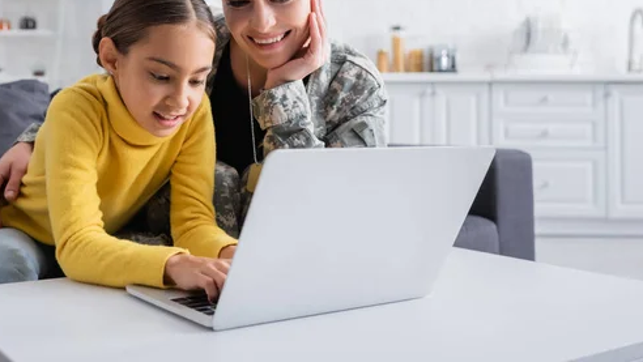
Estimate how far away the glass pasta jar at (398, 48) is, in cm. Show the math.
Opposite edges: (397, 24), (398, 72)
Real size: about 28.0 cm
Size in the image = sqrt((398 - 397)^2 + (72 - 24)^2) = 48 px
Focal length: about 810 px
Depth = focal length * real size / size in the image = 810 * 28.0 / 48 = 472.5 cm
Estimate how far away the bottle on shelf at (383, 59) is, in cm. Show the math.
Opposite edges: (382, 49), (382, 72)
Real size: about 13.8 cm
Size in the image = 72 - 49 = 23 px
Depth = focal length * real size / size in the image = 810 * 13.8 / 23 = 486.0 cm
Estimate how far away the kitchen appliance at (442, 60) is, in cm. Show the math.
Opposite edges: (442, 44), (442, 72)
Real size: about 16.4 cm
Size in the image = 72 - 44 = 28 px
Depth = focal length * real size / size in the image = 810 * 16.4 / 28 = 474.4 cm
